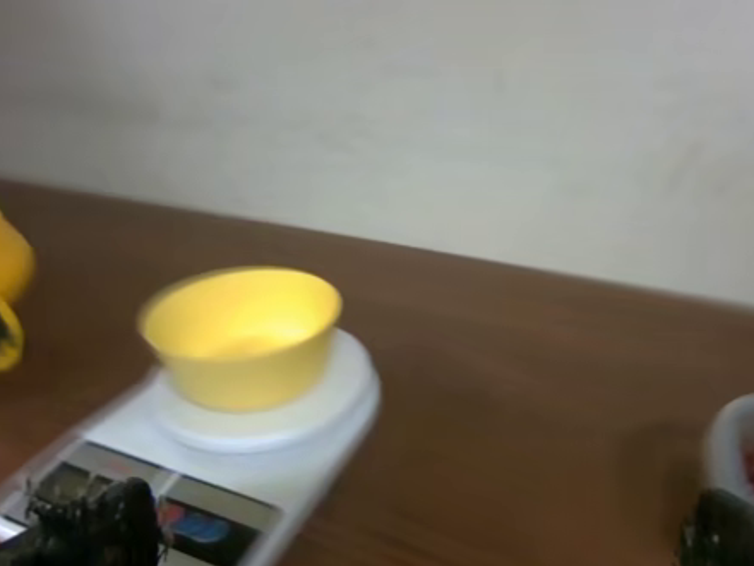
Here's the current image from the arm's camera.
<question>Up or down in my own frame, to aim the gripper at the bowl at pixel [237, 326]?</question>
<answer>down</answer>
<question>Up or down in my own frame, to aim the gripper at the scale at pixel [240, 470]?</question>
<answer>down</answer>
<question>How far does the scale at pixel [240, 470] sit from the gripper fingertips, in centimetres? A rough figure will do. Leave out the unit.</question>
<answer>25</answer>
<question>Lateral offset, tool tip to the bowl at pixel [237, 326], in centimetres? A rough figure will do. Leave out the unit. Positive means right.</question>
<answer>-14</answer>
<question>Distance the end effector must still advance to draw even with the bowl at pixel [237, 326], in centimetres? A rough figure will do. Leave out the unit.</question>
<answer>29</answer>
